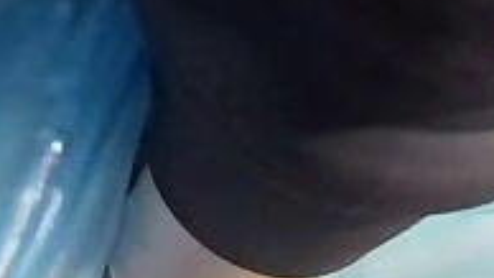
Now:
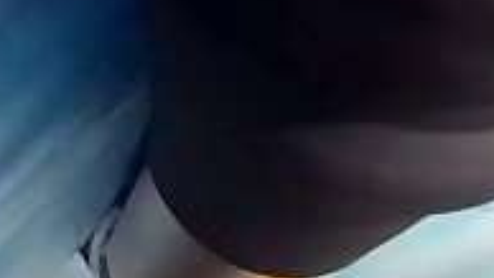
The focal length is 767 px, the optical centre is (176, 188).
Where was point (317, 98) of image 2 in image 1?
on the gripper
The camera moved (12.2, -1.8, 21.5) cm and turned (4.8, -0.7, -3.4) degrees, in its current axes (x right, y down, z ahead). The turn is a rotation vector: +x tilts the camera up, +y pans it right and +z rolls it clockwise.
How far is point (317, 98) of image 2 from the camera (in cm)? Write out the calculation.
Match in image 1: it moves with the camera, so can't triangulate
Depth by eye ≈ 7.6 cm
